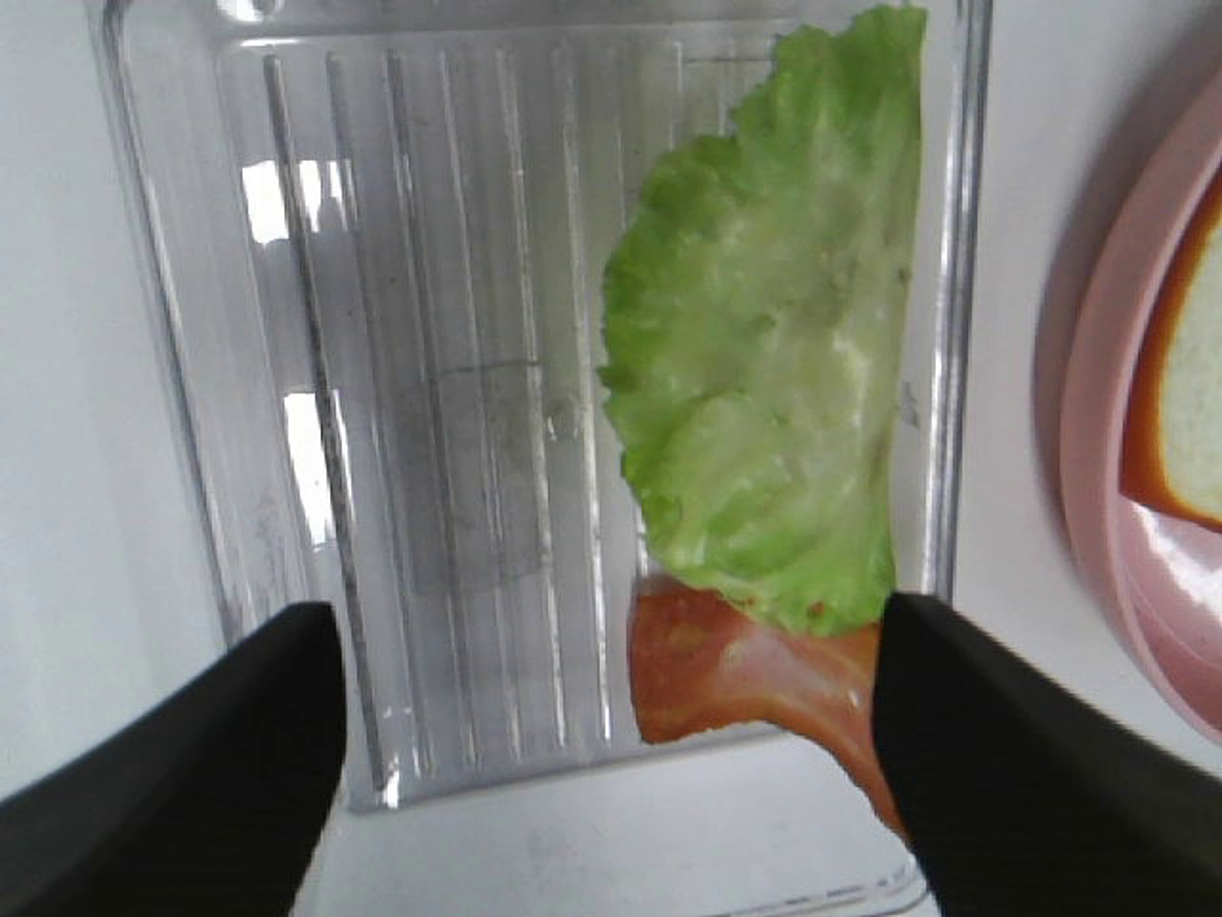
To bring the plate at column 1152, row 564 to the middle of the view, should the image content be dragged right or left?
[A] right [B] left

[B]

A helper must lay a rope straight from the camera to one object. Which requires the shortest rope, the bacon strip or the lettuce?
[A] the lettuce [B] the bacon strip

[A]

